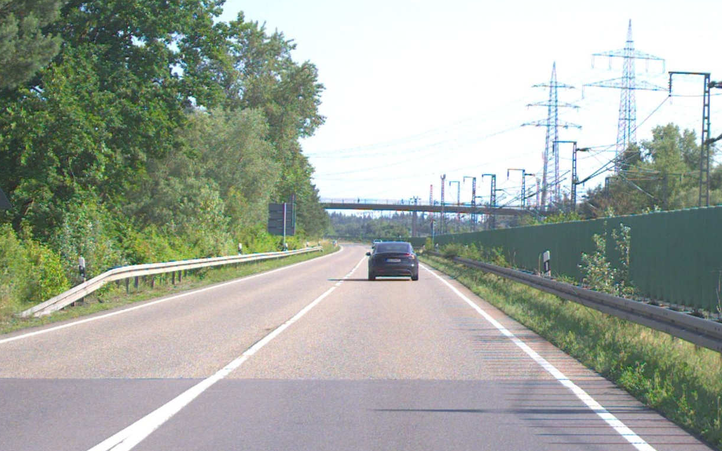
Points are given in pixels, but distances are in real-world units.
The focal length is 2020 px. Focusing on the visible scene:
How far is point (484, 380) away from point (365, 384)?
133 centimetres

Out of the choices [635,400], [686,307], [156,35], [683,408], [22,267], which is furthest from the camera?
[156,35]

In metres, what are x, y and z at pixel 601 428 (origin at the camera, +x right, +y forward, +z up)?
(1.92, 16.07, -1.61)

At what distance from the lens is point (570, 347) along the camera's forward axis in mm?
27167

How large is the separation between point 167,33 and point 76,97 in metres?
4.35

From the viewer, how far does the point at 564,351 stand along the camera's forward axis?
1032 inches

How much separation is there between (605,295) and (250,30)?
31.2 metres

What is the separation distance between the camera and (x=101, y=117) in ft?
183

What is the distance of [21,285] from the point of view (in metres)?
44.6

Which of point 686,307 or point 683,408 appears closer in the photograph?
point 683,408

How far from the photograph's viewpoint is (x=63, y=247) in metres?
51.5

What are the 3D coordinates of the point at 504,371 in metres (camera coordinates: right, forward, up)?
(1.61, 22.55, -1.63)

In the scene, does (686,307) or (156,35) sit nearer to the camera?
(686,307)

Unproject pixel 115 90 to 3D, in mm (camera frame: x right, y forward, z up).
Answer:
(-6906, 57208, 3764)

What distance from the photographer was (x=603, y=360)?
79.8 feet

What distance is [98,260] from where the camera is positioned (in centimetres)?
4860

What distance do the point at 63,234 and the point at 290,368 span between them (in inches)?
1384

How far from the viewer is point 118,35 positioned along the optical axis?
63.1 m

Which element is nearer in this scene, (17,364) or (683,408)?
(683,408)

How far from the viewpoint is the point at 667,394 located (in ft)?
60.0

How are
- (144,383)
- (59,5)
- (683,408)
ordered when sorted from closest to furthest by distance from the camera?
(683,408)
(144,383)
(59,5)

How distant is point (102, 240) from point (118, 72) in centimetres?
1009

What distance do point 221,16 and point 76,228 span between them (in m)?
8.27
